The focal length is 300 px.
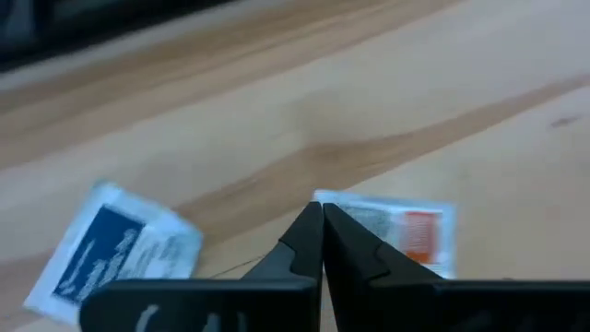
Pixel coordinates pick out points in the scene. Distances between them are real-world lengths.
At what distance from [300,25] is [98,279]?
134 millimetres

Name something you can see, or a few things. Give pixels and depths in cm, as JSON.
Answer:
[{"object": "orange-printed packet", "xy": [405, 230], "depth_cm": 13.0}]

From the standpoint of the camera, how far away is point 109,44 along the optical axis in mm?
123

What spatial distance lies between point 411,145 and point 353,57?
48 mm

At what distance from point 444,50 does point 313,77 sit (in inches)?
2.62

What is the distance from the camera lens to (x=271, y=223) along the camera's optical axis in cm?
12.3

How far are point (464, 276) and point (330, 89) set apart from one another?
0.333 feet

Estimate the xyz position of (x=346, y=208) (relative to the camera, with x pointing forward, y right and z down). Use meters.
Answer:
(0.128, 0.021, 0.017)

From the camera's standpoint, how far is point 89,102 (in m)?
0.12

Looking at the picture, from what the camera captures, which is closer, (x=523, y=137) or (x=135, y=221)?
(x=135, y=221)

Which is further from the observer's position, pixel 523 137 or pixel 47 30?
pixel 523 137

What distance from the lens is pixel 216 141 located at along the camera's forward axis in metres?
0.12

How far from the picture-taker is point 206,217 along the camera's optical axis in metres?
0.12

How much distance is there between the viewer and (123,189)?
0.12m

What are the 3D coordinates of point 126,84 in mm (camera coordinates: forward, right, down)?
(123, -71, -35)

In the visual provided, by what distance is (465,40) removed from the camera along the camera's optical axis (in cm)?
14.5

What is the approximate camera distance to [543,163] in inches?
5.59
